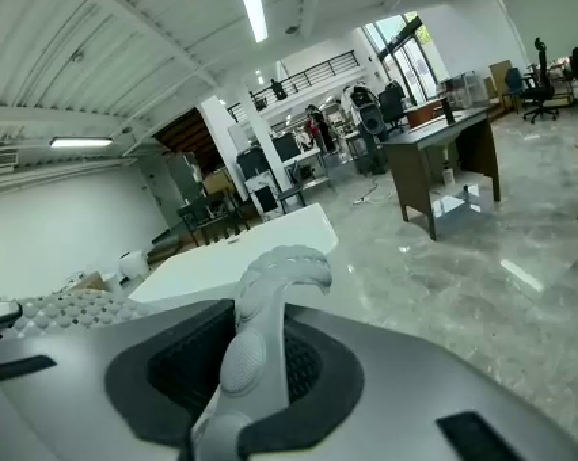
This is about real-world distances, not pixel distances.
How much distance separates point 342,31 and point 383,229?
142.17 inches

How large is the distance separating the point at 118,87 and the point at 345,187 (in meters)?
3.86

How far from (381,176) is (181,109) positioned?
3.79m

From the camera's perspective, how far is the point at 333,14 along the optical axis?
239.3 centimetres

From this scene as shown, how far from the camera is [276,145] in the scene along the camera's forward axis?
3651 millimetres

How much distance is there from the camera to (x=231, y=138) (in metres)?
4.56

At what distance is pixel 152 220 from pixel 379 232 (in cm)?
505.5

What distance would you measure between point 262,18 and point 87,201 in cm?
433.7

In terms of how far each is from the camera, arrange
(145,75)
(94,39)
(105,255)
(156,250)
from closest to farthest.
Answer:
(94,39) < (145,75) < (105,255) < (156,250)

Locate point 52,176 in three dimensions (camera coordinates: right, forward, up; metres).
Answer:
(-3.957, 1.933, 0.746)

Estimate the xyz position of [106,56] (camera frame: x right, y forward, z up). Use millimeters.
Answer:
(-1832, 1087, 1796)

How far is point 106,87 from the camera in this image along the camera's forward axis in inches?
59.90

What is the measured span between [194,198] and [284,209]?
203.7cm

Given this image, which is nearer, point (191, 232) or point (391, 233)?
point (391, 233)

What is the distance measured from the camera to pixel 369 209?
2382 mm

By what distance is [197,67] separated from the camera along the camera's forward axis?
2.12 m

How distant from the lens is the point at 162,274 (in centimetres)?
141.8

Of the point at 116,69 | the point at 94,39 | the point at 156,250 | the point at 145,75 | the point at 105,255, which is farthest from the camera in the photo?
the point at 156,250

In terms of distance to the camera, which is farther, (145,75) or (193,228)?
(193,228)

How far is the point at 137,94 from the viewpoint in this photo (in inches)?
82.10

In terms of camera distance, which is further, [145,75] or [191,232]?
[191,232]

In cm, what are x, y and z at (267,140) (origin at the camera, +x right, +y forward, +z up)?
(-33.5, 339.8, 160.3)

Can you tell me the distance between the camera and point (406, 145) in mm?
1291
